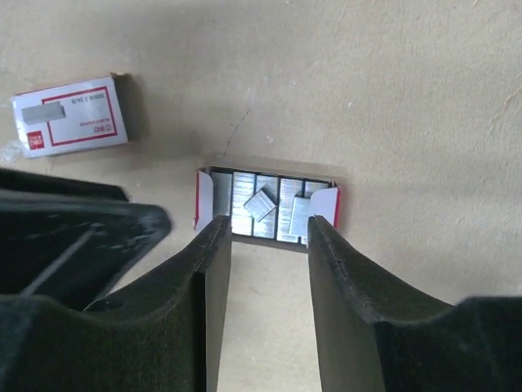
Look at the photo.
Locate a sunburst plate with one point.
Sunburst plate not found.
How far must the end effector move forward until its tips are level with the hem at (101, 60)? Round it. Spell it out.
Not visible.
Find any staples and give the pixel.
(260, 205)
